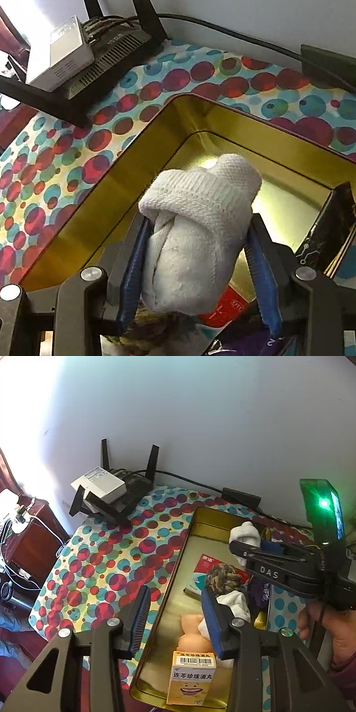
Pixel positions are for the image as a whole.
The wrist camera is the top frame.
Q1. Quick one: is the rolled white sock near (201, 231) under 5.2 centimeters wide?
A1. yes

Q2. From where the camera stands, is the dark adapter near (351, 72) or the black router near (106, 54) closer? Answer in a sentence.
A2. Of the dark adapter near (351, 72) and the black router near (106, 54), the one in front from the camera's view is the dark adapter.

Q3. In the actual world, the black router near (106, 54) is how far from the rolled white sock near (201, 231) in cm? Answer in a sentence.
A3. The distance from the black router near (106, 54) to the rolled white sock near (201, 231) is 28.5 centimeters.

